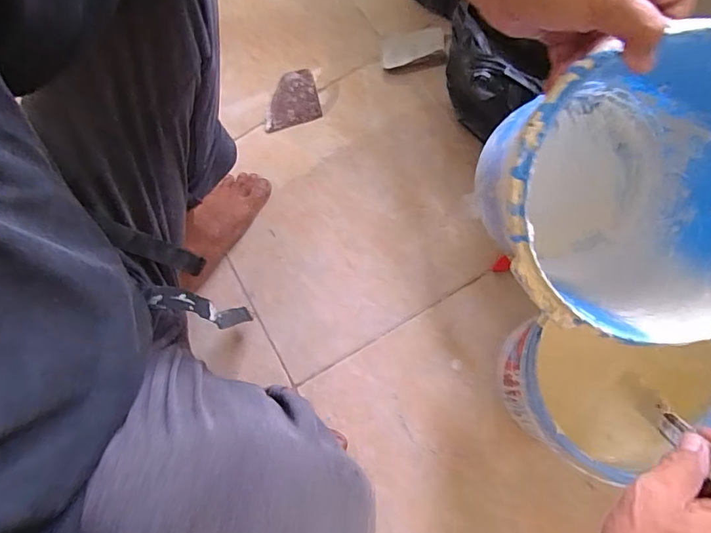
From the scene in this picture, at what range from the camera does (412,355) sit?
623mm

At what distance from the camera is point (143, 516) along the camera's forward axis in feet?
0.77

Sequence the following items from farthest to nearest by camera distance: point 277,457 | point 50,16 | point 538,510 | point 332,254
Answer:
point 332,254 → point 538,510 → point 50,16 → point 277,457

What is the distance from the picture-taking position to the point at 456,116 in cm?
69.5

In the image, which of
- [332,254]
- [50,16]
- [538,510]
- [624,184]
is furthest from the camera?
[332,254]

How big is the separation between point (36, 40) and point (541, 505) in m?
0.67

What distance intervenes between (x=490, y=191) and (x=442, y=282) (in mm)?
254

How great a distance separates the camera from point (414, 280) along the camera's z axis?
0.65 m

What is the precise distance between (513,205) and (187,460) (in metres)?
0.26

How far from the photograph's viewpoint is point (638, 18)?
261 millimetres

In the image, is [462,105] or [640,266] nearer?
[640,266]

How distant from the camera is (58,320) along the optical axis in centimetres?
28.0

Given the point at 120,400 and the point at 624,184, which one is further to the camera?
the point at 624,184

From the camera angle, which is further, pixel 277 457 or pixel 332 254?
pixel 332 254

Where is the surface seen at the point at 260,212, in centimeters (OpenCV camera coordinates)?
(-14.6, -8.4, 69.6)

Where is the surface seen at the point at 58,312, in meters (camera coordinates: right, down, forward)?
(-0.184, 0.028, 0.280)

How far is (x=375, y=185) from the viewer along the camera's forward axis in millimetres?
696

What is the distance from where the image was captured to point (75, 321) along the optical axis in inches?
11.48

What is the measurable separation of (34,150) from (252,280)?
396mm

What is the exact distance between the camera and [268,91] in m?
0.76

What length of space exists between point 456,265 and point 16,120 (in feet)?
1.69

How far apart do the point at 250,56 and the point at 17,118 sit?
568mm

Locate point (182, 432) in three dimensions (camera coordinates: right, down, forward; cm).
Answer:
(-10.3, 9.8, 27.0)
